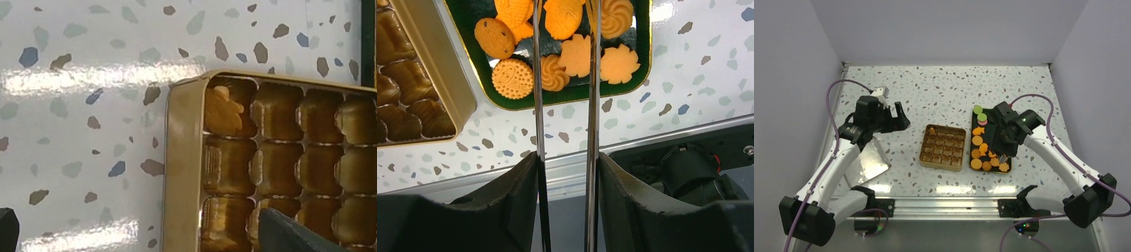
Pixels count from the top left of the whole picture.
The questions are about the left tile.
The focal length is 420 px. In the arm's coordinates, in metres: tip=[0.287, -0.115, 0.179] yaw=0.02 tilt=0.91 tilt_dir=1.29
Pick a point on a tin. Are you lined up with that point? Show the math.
Tin: at (180, 192)
Spot straight below the gripper: (62, 182)
Gap right in the picture ≈ 0.080 m
Gap up in the picture ≈ -0.007 m
Picture right, in the arm's axes = (cos(yaw), sin(yaw)) = (cos(0.02), sin(0.02)) = (1.000, 0.020)
Picture up, in the arm's axes = (-sin(yaw), cos(yaw)) = (-0.020, 1.000)
Move = gap right * picture right + gap up * picture up = 0.080 * (1.000, 0.020) + (-0.007) * (-0.020, 1.000) = (0.080, -0.005) m
Goal = tip + move = (0.287, -0.115) + (0.080, -0.005) = (0.367, -0.120) m
Length of the move = sqrt(0.080^2 + (-0.005)^2) = 0.080 m
Lined up (within 0.02 m)? 0.080 >= 0.02, so no
